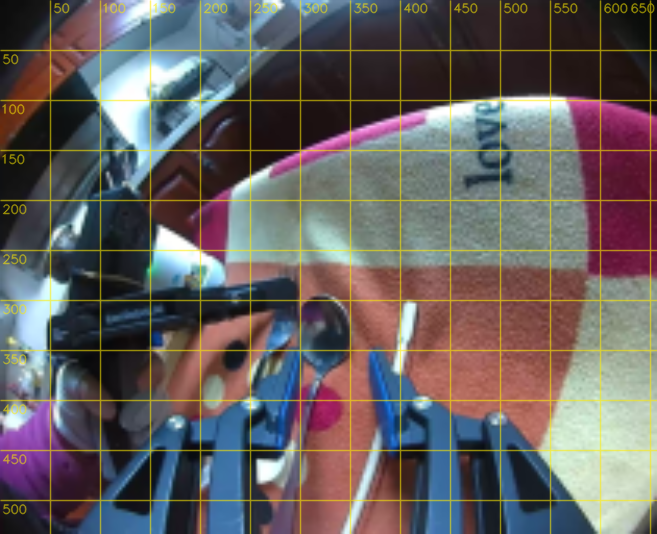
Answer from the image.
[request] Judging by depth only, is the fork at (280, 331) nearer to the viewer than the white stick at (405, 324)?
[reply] nope
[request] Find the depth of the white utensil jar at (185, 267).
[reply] 0.252m
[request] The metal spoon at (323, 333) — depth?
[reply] 0.150m
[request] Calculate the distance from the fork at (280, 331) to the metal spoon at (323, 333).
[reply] 0.044m
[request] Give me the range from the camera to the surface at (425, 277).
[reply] 0.123m
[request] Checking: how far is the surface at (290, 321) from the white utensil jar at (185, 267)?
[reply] 0.161m
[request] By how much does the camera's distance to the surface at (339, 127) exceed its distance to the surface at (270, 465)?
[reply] 0.720m
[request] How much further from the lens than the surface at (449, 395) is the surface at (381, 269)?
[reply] 0.050m
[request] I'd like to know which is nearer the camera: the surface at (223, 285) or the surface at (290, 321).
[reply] the surface at (290, 321)
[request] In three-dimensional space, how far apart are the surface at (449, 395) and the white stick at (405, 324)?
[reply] 0.042m
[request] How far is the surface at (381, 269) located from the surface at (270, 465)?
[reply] 0.134m
